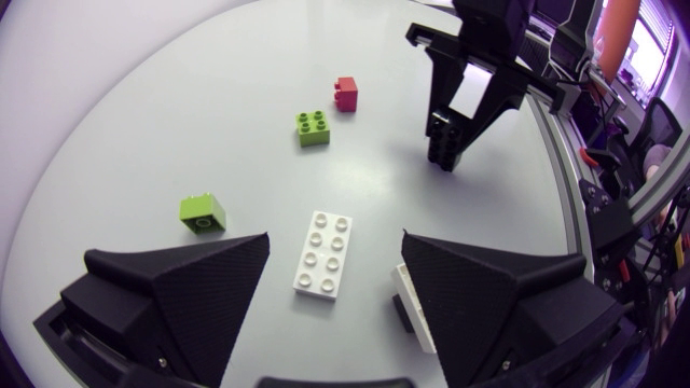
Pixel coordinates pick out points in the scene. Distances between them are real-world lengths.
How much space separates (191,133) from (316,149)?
163 millimetres

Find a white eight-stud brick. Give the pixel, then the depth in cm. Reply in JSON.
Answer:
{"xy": [322, 253], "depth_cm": 17.0}

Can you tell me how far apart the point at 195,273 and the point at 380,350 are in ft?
0.49

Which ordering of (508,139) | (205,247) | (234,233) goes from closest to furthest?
(205,247) → (234,233) → (508,139)

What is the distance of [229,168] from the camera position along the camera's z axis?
0.24 metres

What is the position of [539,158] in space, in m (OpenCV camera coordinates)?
(0.296, -0.023, 0.259)

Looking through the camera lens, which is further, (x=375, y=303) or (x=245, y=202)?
(x=245, y=202)

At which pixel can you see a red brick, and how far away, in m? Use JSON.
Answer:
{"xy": [345, 94], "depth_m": 0.269}

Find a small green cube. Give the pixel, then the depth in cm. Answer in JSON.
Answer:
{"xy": [202, 211], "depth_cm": 17.2}

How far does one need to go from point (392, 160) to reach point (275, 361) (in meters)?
0.21

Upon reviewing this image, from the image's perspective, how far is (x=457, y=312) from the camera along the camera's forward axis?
0.208 ft

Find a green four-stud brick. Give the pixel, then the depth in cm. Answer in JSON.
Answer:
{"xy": [314, 127], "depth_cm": 24.5}

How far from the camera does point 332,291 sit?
154mm

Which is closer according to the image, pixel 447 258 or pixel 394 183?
pixel 447 258

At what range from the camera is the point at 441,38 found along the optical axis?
7.06 inches

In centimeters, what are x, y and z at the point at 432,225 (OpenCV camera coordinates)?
(8.9, 4.5, 20.3)

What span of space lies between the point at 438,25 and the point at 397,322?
707 millimetres

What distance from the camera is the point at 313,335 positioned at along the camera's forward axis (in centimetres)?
14.9

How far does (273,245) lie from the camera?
19.1cm

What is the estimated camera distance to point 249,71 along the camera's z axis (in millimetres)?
350

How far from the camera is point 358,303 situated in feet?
0.54
